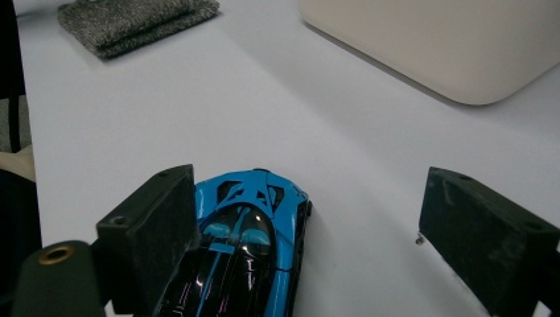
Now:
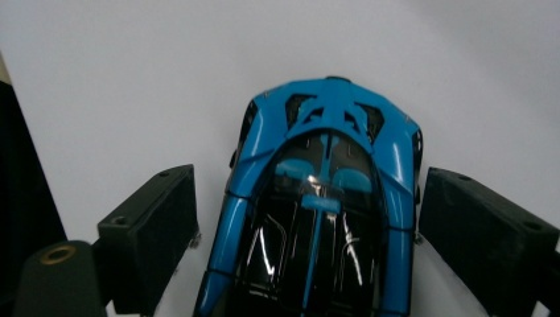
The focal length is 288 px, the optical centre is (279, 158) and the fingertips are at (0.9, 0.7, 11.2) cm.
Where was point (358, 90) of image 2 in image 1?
[272, 177]
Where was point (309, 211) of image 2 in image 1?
[212, 252]
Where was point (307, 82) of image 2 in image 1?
[237, 173]
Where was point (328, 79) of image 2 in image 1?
[253, 171]
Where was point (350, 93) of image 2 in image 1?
[265, 179]
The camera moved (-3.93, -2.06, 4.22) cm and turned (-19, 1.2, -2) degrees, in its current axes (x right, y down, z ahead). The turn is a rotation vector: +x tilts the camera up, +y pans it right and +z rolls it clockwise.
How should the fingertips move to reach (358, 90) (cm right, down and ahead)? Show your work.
Same point in image 1: (272, 177)
Lens distortion: small
Corrected for the turn = (272, 177) rotated by (19, -1.2, 2) degrees = (267, 79)
Parallax in x = 267 - 358 = -91 px
Pixels from centre = 267 - 279 = -12 px
Depth = (focal length · move right - pixels from centre · move ahead) / parallax = (288 · (-3.93) - (-12) · 4.22) / (-91) = (-1131.84 - (-50.64)) / (-91) = -1081.2 / (-91) = 11.9 cm
Right of the camera = (x - centre x) · depth / focal length = (358 - 279) · 11.9 / 288 = 3.3 cm
Down from the camera = (y - centre y) · depth / focal length = (90 - 158) · 11.9 / 288 = -2.8 cm
From the fingertips = (right, down, depth) - fingertips = (3.3, -2.8, 11.9) - (0.9, 0.7, 11.2) = (2.4, -3.5, 0.7) cm
Between the fingers? no
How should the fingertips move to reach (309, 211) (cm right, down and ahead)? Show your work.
Same point in image 1: (212, 252)
Lens distortion: small
Corrected for the turn = (212, 252) rotated by (19, -1.2, 2) degrees = (207, 151)
Parallax in x = 207 - 309 = -102 px
Pixels from centre = 207 - 279 = -72 px
Depth = (focal length · move right - pixels from centre · move ahead) / parallax = (288 · (-3.93) - (-72) · 4.22) / (-102) = (-1131.84 - (-303.84)) / (-102) = -828 / (-102) = 8.1 cm
Right of the camera = (x - centre x) · depth / focal length = (309 - 279) · 8.1 / 288 = 0.8 cm
Down from the camera = (y - centre y) · depth / focal length = (211 - 158) · 8.1 / 288 = 1.5 cm
From the fingertips = (right, down, depth) - fingertips = (0.8, 1.5, 8.1) - (0.9, 0.7, 11.2) = (-0.1, 0.8, -3.1) cm
Between the fingers? maybe
